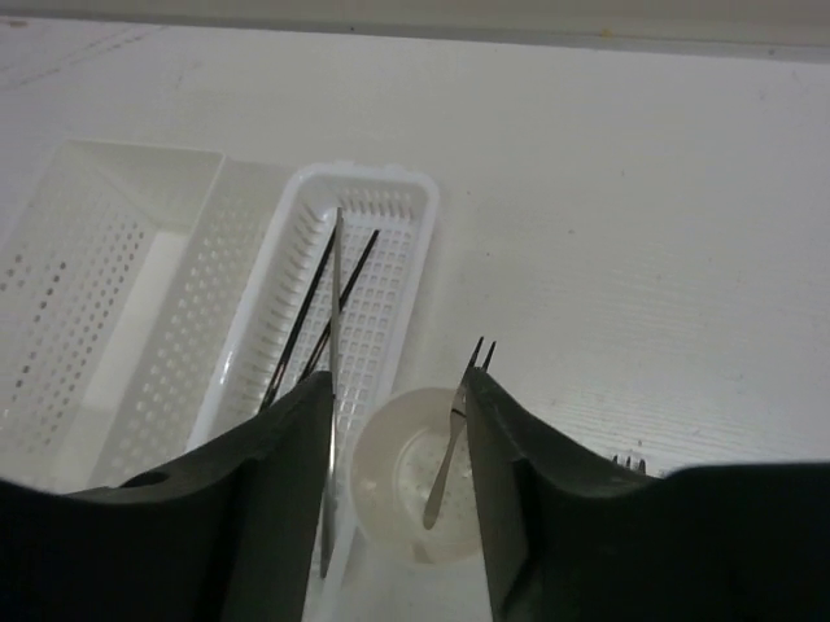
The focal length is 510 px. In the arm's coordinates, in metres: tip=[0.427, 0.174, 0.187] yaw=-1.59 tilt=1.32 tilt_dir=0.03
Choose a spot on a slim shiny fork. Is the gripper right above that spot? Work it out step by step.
Slim shiny fork: at (442, 476)
Where the gripper would land: (457, 467)
Error right in the image ≈ -0.008 m
Error up in the image ≈ -0.005 m
Image right, in the arm's axes = (cos(yaw), sin(yaw)) = (cos(-1.59), sin(-1.59)) = (-0.019, -1.000)
Image up, in the arm's axes = (-sin(yaw), cos(yaw)) = (1.000, -0.019)
Move = error right × image right + error up × image up = -0.008 × (-0.019, -1.000) + (-0.005) × (1.000, -0.019) = (-0.005, 0.008) m
Target = tip + move = (0.427, 0.174) + (-0.005, 0.008) = (0.422, 0.182) m
Length of the move = √((-0.005)² + 0.008²) = 0.009 m
Lined up (within 0.02 m)? 0.009 < 0.02, so yes
